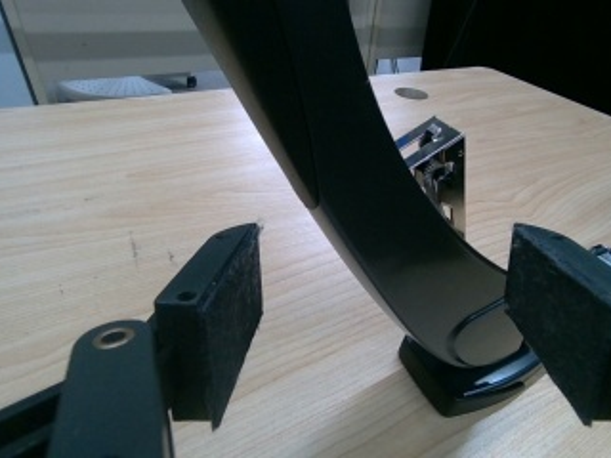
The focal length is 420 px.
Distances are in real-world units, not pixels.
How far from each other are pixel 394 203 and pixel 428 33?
5.165 feet

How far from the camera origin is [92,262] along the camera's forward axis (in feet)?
0.91

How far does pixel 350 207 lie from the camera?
9.9cm

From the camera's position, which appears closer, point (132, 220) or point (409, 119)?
point (132, 220)

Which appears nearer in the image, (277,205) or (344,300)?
(344,300)

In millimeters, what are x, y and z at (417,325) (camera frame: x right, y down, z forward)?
(38, 32, 136)

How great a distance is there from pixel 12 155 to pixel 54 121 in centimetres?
7.4

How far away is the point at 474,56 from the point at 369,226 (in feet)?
5.07

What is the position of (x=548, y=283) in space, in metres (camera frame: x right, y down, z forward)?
(0.050, 0.011, 0.080)

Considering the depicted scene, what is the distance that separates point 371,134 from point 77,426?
72mm

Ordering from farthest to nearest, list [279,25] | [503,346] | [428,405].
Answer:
[428,405], [503,346], [279,25]

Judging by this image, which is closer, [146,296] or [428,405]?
[428,405]

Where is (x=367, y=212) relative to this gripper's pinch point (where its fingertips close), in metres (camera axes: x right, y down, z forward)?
(-0.004, -0.011, -0.011)

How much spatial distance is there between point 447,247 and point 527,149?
41.0 cm

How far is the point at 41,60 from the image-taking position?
1.22 metres

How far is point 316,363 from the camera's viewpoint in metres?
0.22

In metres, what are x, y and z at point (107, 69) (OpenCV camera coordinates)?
(-0.602, -0.490, 1.323)

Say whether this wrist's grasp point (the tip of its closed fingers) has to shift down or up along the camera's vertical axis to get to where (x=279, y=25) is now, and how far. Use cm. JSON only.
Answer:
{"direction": "up", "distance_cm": 4.3}

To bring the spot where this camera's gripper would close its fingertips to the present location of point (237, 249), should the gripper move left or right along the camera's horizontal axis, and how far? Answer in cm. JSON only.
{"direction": "left", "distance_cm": 3.4}

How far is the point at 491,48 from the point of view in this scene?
1365mm

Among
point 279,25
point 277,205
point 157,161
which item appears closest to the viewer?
point 279,25

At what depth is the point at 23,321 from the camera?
238 millimetres

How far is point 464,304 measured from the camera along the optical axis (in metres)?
0.14

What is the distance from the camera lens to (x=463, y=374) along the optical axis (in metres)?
0.20

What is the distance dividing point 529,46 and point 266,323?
1.40 metres

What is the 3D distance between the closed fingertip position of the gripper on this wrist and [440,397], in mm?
123

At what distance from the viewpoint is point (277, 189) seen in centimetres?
35.7
